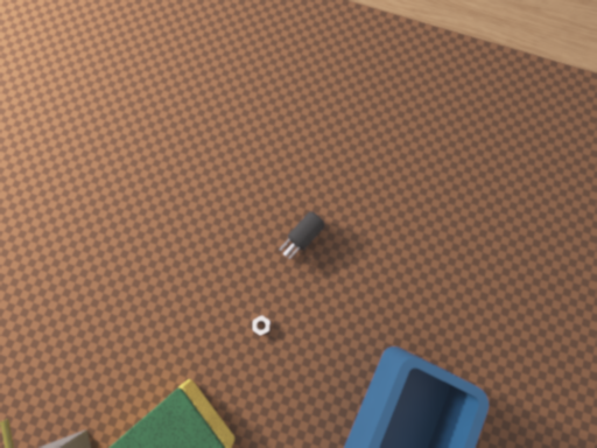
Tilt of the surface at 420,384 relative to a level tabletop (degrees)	0 degrees
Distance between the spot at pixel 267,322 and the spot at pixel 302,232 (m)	0.097 meters
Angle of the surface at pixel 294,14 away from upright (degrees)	90 degrees
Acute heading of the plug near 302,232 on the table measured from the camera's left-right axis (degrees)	48 degrees
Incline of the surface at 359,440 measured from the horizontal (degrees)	90 degrees
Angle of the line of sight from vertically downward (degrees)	11 degrees
